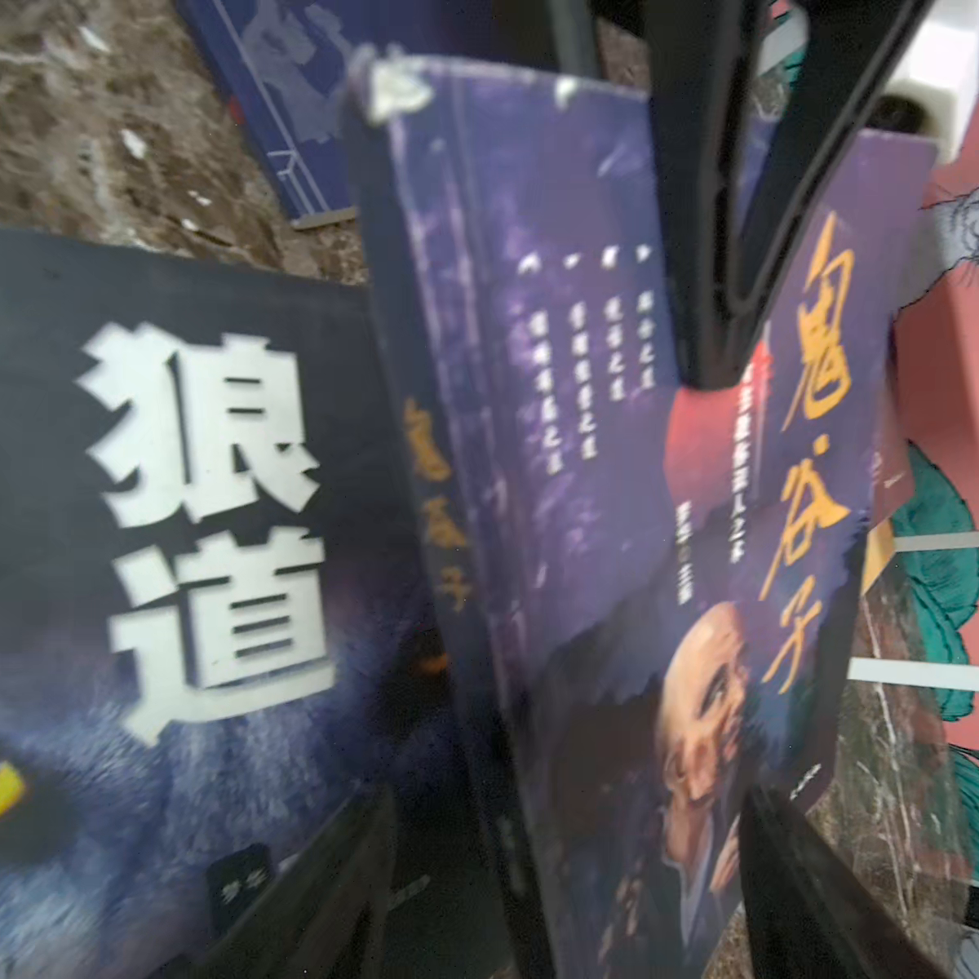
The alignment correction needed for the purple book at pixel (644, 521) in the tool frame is 1.7 cm to the right and 3.8 cm up.
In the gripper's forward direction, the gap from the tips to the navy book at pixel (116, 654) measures 3.8 cm.
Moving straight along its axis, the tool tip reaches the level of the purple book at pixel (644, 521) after 3.1 cm.
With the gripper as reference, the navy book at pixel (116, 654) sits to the left.
